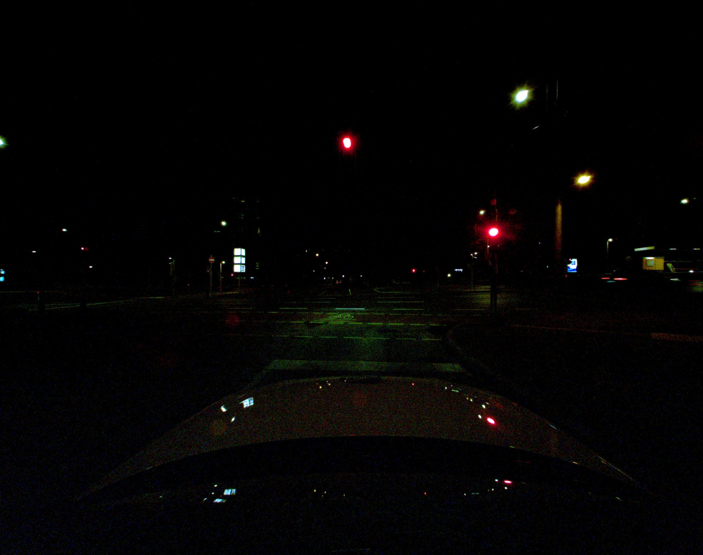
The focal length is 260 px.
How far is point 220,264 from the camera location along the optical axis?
66.3 metres

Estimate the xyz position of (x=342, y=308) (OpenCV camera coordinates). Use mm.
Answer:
(-728, 1654, 13425)

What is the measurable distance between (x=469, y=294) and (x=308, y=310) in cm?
1374

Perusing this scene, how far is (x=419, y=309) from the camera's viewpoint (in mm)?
12939

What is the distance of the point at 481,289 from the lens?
25.0m

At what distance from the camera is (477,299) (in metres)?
17.3

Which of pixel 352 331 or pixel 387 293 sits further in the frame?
pixel 387 293

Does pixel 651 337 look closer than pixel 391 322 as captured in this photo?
Yes

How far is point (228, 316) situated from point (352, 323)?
17.9ft

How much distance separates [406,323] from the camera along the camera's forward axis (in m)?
9.05

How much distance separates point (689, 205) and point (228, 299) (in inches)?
4006

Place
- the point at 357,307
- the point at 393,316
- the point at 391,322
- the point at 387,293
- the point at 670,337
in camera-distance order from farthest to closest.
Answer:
1. the point at 387,293
2. the point at 357,307
3. the point at 393,316
4. the point at 391,322
5. the point at 670,337

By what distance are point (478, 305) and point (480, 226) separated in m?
39.4

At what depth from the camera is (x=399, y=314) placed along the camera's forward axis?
36.8 ft

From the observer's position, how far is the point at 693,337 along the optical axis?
5.68 metres

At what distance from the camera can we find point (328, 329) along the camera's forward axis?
7.95 meters

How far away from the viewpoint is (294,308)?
45.3ft

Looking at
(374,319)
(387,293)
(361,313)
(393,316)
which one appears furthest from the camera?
(387,293)

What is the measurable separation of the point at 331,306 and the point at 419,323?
6.41 m

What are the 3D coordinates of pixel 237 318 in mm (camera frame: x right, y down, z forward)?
(-4651, 1643, 10302)

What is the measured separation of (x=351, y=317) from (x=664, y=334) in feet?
27.8

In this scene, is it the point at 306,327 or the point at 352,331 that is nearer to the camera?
the point at 352,331

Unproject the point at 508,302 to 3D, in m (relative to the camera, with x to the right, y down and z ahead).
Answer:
(9.05, 1.54, 15.69)
